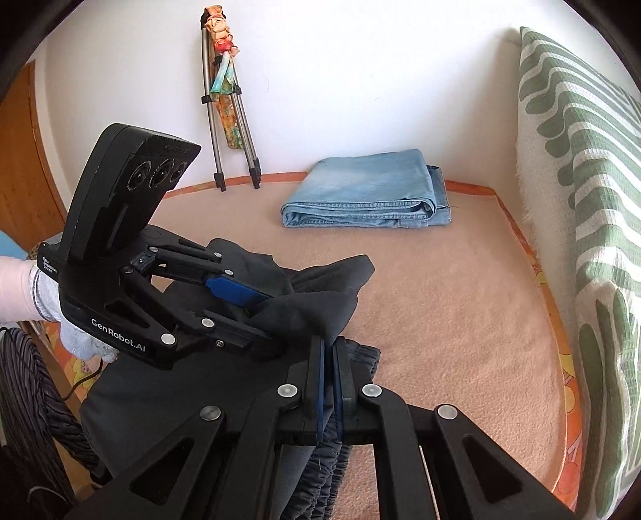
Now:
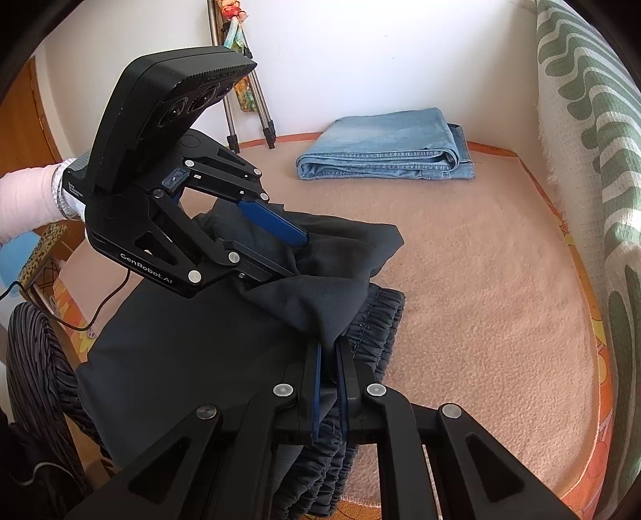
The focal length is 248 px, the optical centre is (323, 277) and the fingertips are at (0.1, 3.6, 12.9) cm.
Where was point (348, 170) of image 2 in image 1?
[330, 219]
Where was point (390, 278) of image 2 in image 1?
[367, 332]
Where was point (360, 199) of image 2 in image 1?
[341, 250]
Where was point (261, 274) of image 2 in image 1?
[239, 339]
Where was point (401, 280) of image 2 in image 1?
[377, 333]
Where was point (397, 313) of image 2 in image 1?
[374, 366]
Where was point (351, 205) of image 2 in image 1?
[332, 256]
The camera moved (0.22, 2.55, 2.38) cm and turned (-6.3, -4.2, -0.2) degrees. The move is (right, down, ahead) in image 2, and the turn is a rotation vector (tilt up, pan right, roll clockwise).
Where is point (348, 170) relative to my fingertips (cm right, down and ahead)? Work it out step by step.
In image 1: (330, 219)
Lens distortion: too large to triangulate
Depth by eye ≈ 31.8 cm
Right of the camera ≈ 3.4 cm
Down from the camera ≈ -14.7 cm
From the fingertips = (right, down, depth) - fingertips = (3.4, -14.7, 31.8) - (0.1, 3.6, 12.9) = (3.3, -18.3, 18.9) cm
Between the fingers? no
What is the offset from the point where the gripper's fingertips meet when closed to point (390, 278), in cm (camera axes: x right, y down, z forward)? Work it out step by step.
In image 1: (367, 332)
Lens distortion: small
Corrected for the turn = (367, 332) rotated by (6.3, 4.2, 0.2) degrees = (385, 305)
Shift in y = 305 - 278 = 27 px
Pixels from centre = 305 - 277 = 28 px
Depth = (focal length · move down - pixels from centre · move ahead) / shift = (248 · 2.55 - 28 · 2.38) / 27 = (632.4 - 66.64) / 27 = 565.76 / 27 = 21.0 cm
Right of the camera = (x - centre x) · depth / focal length = (390 - 323) · 21.0 / 248 = 5.7 cm
Down from the camera = (y - centre y) · depth / focal length = (278 - 277) · 21.0 / 248 = 0.1 cm
From the fingertips = (right, down, depth) - fingertips = (5.7, 0.1, 21.0) - (0.1, 3.6, 12.9) = (5.6, -3.5, 8.1) cm
Between the fingers? no
